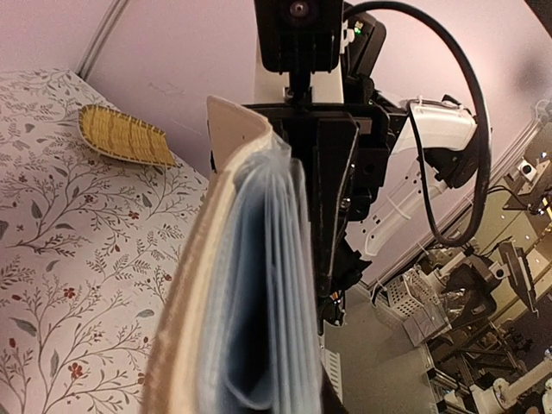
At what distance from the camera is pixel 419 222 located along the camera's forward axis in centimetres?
71.2

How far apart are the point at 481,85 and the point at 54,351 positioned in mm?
914

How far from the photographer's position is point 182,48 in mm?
617

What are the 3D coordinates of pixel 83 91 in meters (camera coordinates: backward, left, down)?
(-0.559, 0.447, -0.262)

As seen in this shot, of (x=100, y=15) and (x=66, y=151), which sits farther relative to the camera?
(x=100, y=15)

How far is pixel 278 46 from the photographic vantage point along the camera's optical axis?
112mm

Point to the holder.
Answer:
(233,329)

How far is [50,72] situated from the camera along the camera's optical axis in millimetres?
514

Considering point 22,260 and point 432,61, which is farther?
point 432,61

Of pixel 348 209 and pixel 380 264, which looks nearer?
pixel 348 209

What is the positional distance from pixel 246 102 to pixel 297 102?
54.0 centimetres

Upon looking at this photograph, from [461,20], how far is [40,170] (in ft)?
2.945

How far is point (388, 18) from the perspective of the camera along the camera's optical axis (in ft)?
1.763

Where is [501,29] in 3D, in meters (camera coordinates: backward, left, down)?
(-0.494, -0.576, -0.437)

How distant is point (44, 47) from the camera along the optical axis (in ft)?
1.492

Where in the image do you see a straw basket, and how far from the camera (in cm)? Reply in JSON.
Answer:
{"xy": [125, 136], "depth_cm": 53.5}

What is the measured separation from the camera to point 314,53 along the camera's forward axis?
4.49 inches

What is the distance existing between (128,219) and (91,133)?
20.3cm

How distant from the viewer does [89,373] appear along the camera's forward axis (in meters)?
0.209
